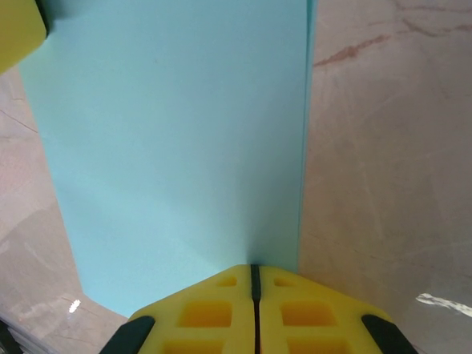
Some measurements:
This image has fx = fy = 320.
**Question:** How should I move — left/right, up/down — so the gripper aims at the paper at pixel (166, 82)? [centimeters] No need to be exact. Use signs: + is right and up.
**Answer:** [-2, 6]

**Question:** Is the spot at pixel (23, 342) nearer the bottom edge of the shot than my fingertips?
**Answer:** yes

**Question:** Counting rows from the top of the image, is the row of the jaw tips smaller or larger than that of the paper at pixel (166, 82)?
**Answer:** larger

